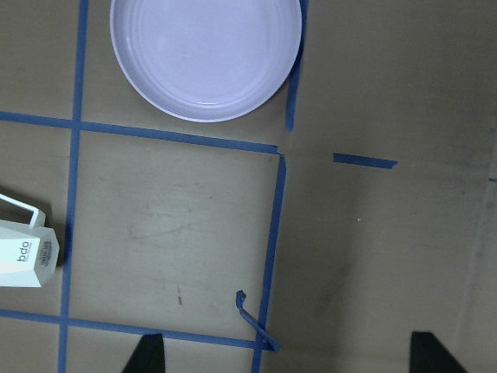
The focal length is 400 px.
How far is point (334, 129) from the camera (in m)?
0.457
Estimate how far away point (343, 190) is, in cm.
46.7
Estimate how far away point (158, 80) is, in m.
0.441
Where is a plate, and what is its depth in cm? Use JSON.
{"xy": [205, 49], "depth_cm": 44.1}
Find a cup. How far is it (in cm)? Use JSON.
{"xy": [13, 253], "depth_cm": 41.5}
